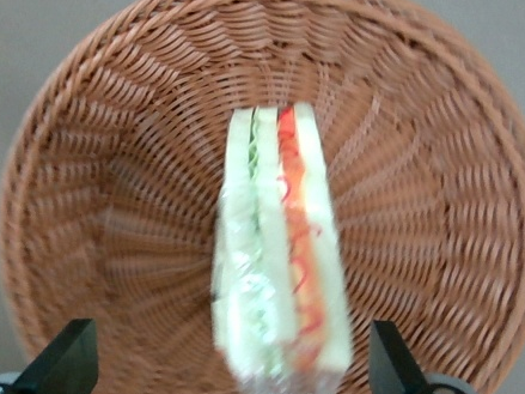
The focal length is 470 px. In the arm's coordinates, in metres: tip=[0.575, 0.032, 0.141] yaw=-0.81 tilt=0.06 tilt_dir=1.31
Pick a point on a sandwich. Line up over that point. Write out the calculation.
Sandwich: pixel (280, 255)
Where the gripper would land: (241, 306)
Gap right in the picture ≈ 0.015 m
Gap up in the picture ≈ 0.016 m
Picture right, in the arm's axes = (cos(yaw), sin(yaw)) = (cos(-0.81), sin(-0.81)) = (0.689, -0.724)
Picture up, in the arm's axes = (-sin(yaw), cos(yaw)) = (0.724, 0.689)
Move = gap right * picture right + gap up * picture up = 0.015 * (0.689, -0.724) + 0.016 * (0.724, 0.689) = (0.022, 0.000) m
New position = tip + move = (0.575, 0.032) + (0.022, 0.000) = (0.597, 0.032) m
Distance to move = sqrt(0.022^2 + 0.000^2) = 0.022 m
Lined up before the move (within 0.02 m)? 0.022 >= 0.02, so no
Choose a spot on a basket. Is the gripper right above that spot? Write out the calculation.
Basket: pixel (101, 162)
Where the gripper would land: (241, 306)
Gap right in the picture ≈ -0.093 m
Gap up in the picture ≈ 0.050 m
Picture right, in the arm's axes = (cos(yaw), sin(yaw)) = (cos(-0.81), sin(-0.81)) = (0.689, -0.724)
Picture up, in the arm's axes = (-sin(yaw), cos(yaw)) = (0.724, 0.689)
Move = gap right * picture right + gap up * picture up = -0.093 * (0.689, -0.724) + 0.050 * (0.724, 0.689) = (-0.028, 0.102) m
New position = tip + move = (0.575, 0.032) + (-0.028, 0.102) = (0.547, 0.134) m
Distance to move = sqrt((-0.028)^2 + 0.102^2) = 0.106 m
Lined up (within 0.02 m)? 0.106 >= 0.02, so no
